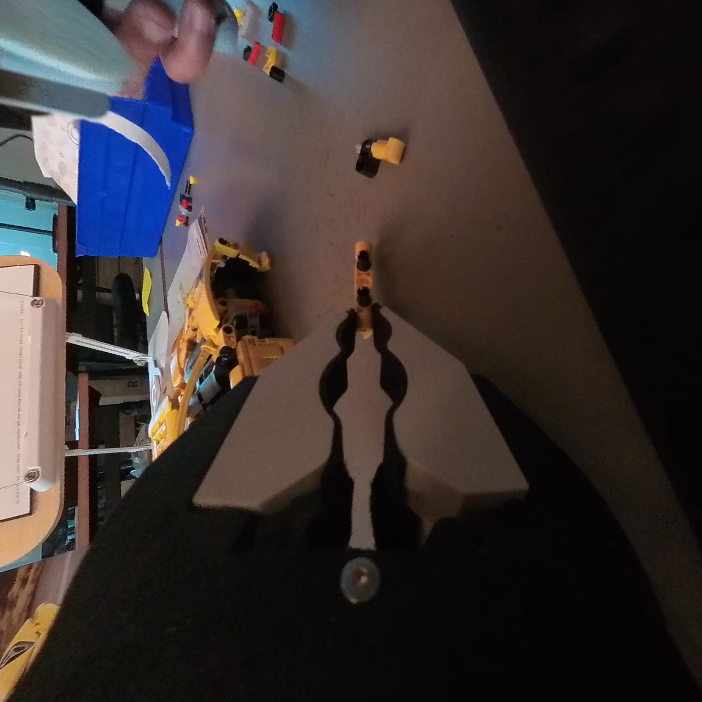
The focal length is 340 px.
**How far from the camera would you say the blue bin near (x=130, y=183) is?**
442 mm

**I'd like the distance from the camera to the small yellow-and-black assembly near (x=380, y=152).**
145 mm

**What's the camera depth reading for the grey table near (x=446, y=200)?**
128 mm

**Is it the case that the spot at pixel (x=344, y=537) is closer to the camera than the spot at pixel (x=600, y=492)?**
Nope

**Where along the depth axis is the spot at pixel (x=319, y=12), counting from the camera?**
195 mm

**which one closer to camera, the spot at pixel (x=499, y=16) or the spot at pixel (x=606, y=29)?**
The spot at pixel (x=606, y=29)

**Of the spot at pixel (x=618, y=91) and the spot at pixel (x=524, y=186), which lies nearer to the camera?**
The spot at pixel (x=618, y=91)

